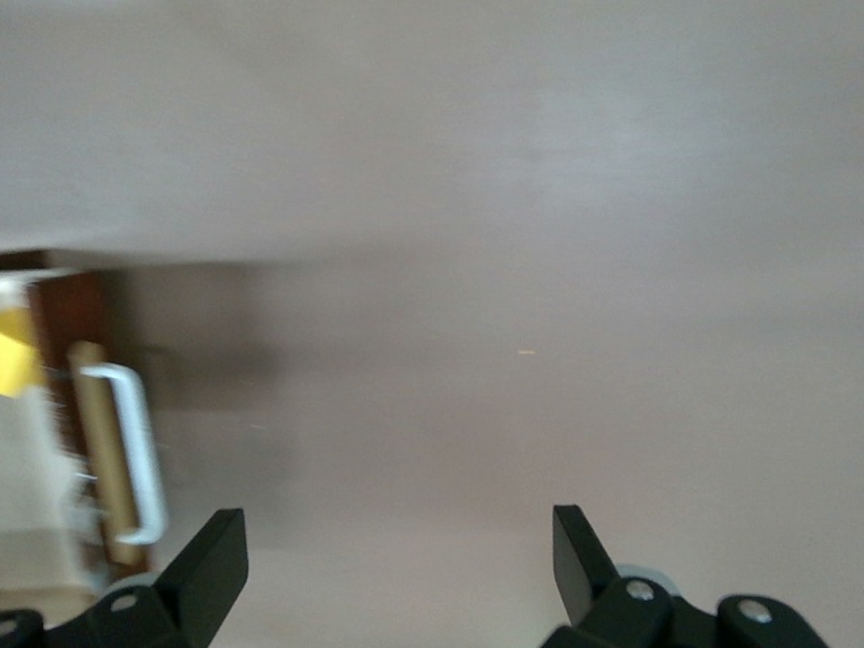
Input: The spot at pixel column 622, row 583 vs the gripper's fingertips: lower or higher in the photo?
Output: Lower.
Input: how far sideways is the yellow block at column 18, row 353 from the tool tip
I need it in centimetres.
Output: 32.0 centimetres to the left.
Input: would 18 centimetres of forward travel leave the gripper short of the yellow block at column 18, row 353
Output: Yep.
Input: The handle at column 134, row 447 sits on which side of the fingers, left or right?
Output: Left.
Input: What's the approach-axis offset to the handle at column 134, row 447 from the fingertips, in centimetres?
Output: 27.8 centimetres.
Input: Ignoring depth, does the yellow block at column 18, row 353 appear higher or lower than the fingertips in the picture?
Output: Higher.
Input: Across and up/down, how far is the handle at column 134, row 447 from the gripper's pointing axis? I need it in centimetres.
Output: 24.6 centimetres to the left and 7.7 centimetres down.
